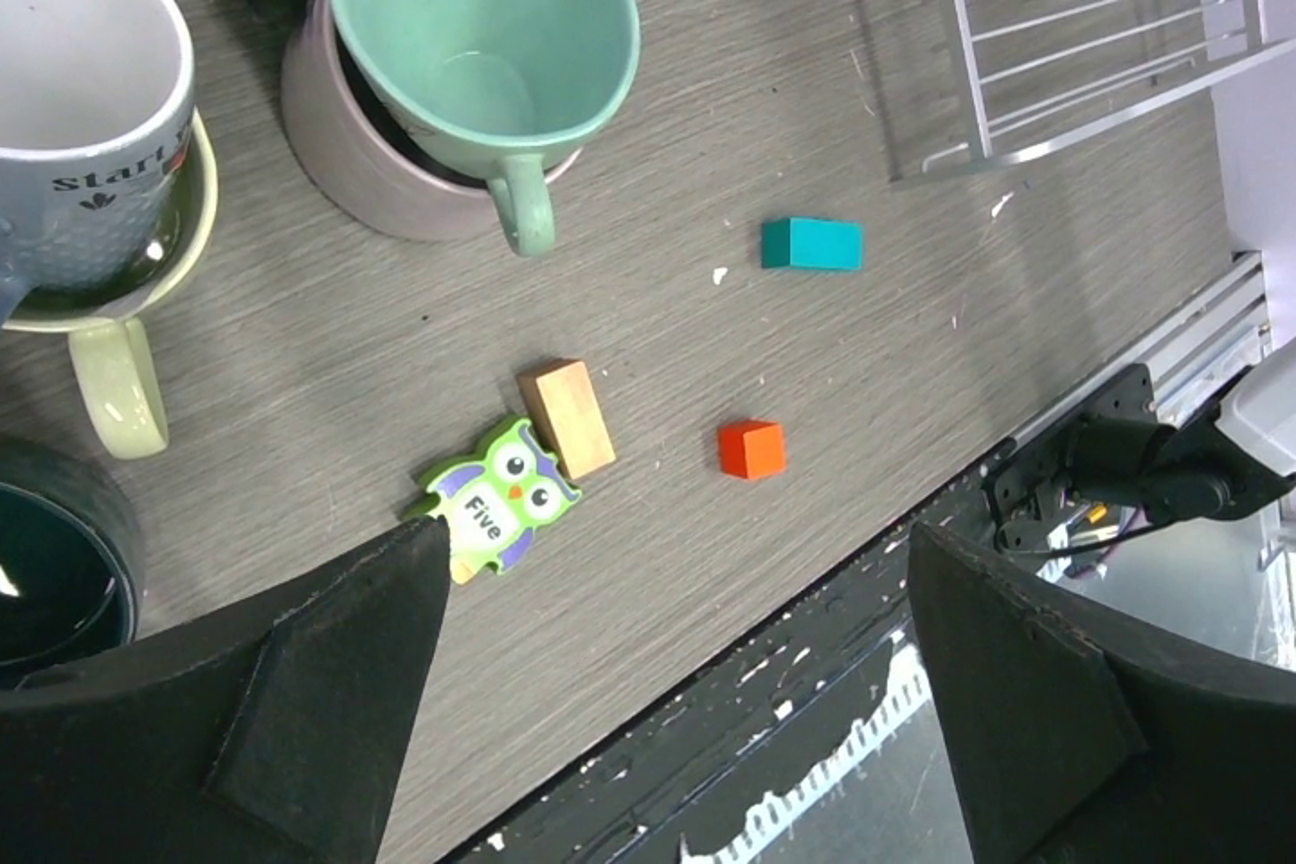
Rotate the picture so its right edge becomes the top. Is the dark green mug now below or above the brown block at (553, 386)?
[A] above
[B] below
[B]
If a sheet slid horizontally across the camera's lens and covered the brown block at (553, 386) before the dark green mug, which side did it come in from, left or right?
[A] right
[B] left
[A]
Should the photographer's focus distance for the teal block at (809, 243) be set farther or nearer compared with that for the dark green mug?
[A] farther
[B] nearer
[A]
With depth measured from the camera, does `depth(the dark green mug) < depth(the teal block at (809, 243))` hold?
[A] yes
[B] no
[A]
